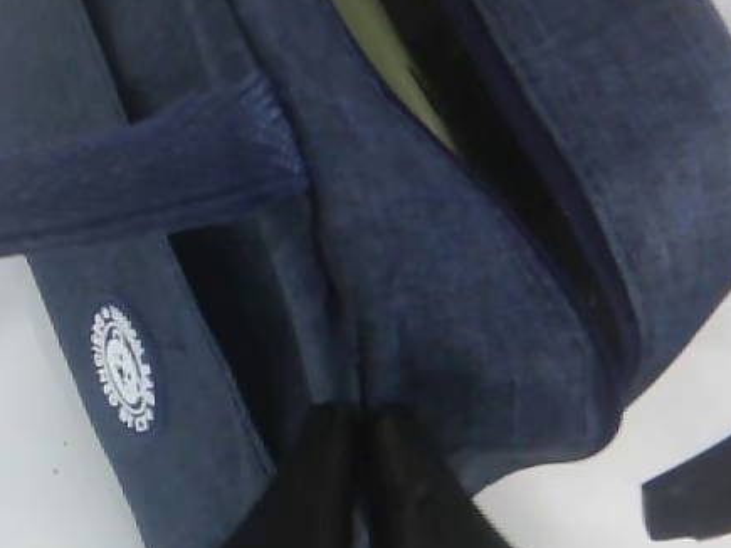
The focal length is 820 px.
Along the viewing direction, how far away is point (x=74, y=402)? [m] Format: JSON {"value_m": 0.236}
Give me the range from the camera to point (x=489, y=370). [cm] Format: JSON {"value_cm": 11.5}
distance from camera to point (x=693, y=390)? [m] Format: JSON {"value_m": 0.324}
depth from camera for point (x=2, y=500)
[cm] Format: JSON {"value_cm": 21.8}
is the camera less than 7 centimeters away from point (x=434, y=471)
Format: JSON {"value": false}
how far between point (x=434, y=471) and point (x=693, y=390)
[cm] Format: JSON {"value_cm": 25.7}
